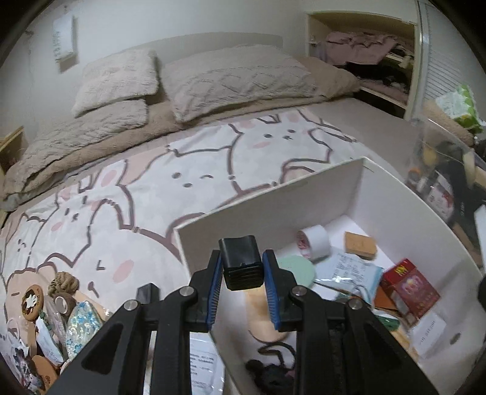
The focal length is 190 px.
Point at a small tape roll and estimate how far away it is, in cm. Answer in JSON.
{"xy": [314, 243], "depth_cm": 21.2}
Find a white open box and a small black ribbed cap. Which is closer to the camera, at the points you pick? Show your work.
White open box: at (304, 194), depth ~ 20.1 cm
Small black ribbed cap: at (241, 263), depth ~ 10.5 cm
Depths: 10.5 < 20.1
Answer: small black ribbed cap
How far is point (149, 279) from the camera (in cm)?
22.6
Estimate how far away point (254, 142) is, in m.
0.463
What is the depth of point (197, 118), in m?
0.587
